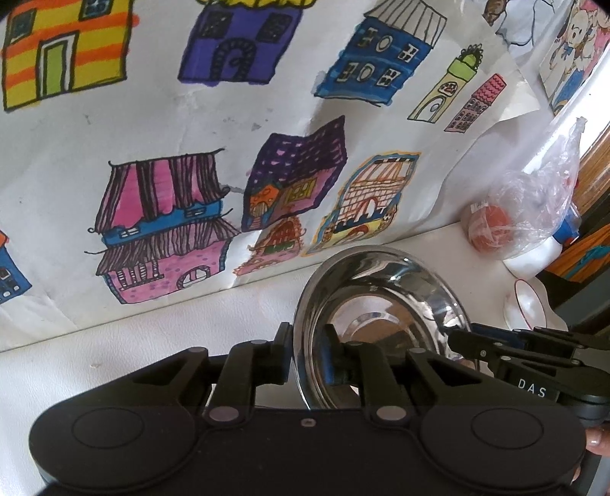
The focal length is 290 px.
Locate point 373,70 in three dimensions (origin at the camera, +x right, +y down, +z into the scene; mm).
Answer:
(28, -81, 98)

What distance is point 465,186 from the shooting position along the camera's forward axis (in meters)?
0.292

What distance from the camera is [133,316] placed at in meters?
0.160

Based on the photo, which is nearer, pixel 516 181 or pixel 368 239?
pixel 368 239

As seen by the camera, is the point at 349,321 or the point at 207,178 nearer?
the point at 207,178

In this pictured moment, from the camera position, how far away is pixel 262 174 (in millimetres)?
122

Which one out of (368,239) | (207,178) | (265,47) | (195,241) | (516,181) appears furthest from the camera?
(516,181)

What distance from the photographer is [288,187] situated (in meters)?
0.140

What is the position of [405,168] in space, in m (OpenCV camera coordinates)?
(0.071, -0.068, 0.189)

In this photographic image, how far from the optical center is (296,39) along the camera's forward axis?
0.235 ft

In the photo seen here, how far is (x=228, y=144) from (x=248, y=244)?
0.244 feet

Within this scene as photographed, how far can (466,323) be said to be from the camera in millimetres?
208

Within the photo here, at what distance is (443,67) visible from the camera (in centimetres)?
11.1

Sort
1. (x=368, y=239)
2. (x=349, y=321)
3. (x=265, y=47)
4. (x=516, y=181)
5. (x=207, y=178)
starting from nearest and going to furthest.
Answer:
(x=265, y=47) → (x=207, y=178) → (x=349, y=321) → (x=368, y=239) → (x=516, y=181)

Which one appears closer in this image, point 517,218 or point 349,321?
point 349,321

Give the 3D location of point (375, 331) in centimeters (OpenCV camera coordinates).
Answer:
(5.3, 5.3, 21.2)

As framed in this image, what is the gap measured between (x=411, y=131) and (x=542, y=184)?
27.7 centimetres

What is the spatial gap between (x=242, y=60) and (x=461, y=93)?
0.463ft

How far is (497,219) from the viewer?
32.2cm

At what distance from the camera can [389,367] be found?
0.083 meters

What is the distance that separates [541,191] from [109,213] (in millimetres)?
436

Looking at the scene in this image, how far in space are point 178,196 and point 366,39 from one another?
9.7 centimetres
